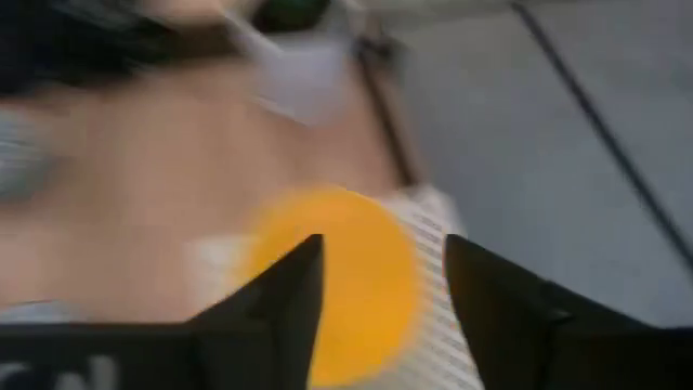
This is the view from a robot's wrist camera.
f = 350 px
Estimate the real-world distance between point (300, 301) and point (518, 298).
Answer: 46 millimeters
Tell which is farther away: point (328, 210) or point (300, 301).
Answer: point (328, 210)
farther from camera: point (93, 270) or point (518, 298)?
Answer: point (93, 270)
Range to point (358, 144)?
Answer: 469 millimeters
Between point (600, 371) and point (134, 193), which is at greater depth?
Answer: point (134, 193)
